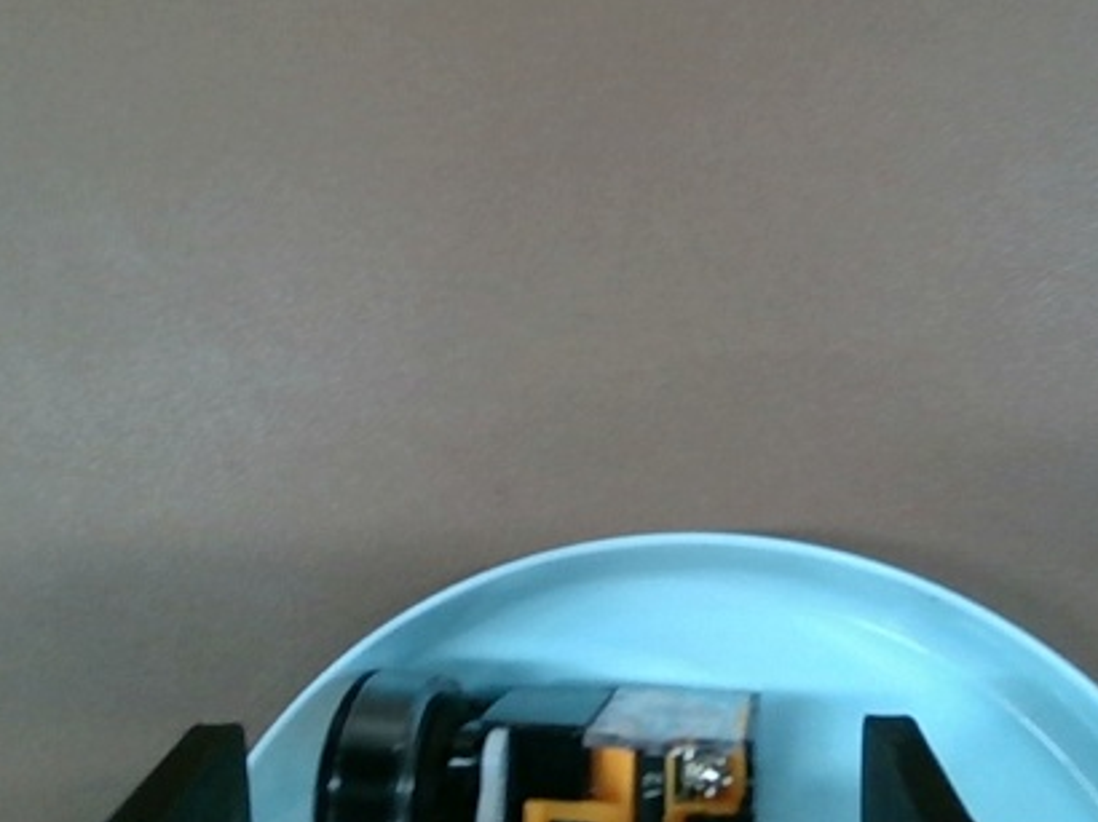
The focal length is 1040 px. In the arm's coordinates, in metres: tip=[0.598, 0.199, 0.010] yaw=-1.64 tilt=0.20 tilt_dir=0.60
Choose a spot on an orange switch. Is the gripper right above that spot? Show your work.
Orange switch: at (555, 817)
Going straight down, the gripper lands at: (562, 741)
Offset right in the picture ≈ 0.003 m
Offset up in the picture ≈ -0.005 m
Picture right, in the arm's axes = (cos(yaw), sin(yaw)) = (cos(-1.64), sin(-1.64)) = (-0.069, -0.998)
Picture up, in the arm's axes = (-sin(yaw), cos(yaw)) = (0.998, -0.069)
Move = offset right · picture right + offset up · picture up = 0.003 · (-0.069, -0.998) + (-0.005) · (0.998, -0.069) = (-0.005, -0.003) m
New position = tip + move = (0.598, 0.199) + (-0.005, -0.003) = (0.593, 0.196) m
Length of the move = √((-0.005)² + (-0.003)²) = 0.006 m
Lined up (within 0.02 m)? 0.006 < 0.02, so yes
